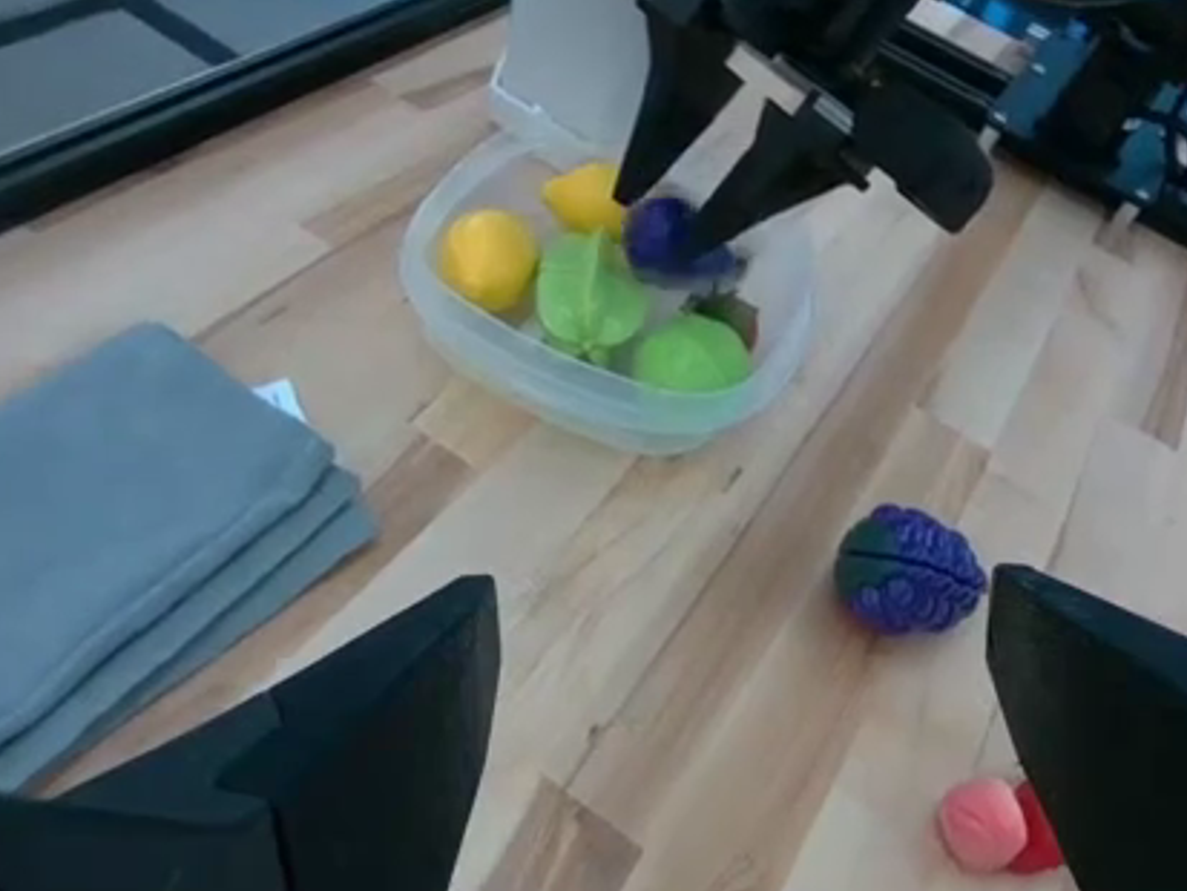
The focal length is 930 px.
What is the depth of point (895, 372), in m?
0.480
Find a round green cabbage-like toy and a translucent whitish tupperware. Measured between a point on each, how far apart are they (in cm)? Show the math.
Round green cabbage-like toy: at (691, 357), depth: about 37.9 cm
Translucent whitish tupperware: at (648, 421), depth: about 36.1 cm
Offset in the image plane: about 3.1 cm
Depth offset = 37.9 - 36.1 = 1.8 cm
Distance = sqrt(offset in the image plane^2 + depth offset^2) = sqrt(3.1^2 + 1.8^2) = 3.6 cm
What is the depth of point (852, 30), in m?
0.322
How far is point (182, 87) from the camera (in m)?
0.449
